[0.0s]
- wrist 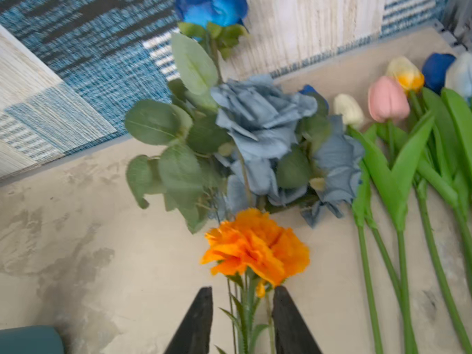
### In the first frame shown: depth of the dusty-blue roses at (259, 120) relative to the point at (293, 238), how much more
1.2in

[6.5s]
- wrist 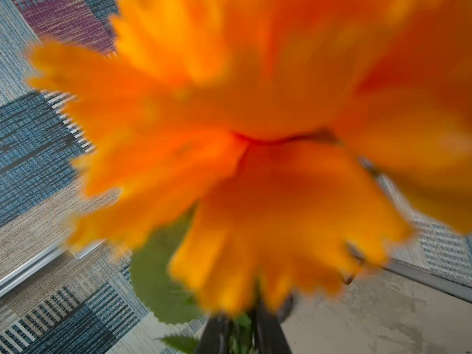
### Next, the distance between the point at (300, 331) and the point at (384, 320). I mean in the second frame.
6.2in

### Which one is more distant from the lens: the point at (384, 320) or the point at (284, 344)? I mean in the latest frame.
the point at (384, 320)

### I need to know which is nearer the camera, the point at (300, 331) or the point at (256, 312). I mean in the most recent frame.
the point at (256, 312)

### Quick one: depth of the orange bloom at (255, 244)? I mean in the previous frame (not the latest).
5.6in

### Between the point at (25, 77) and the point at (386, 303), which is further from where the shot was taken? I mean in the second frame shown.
the point at (25, 77)

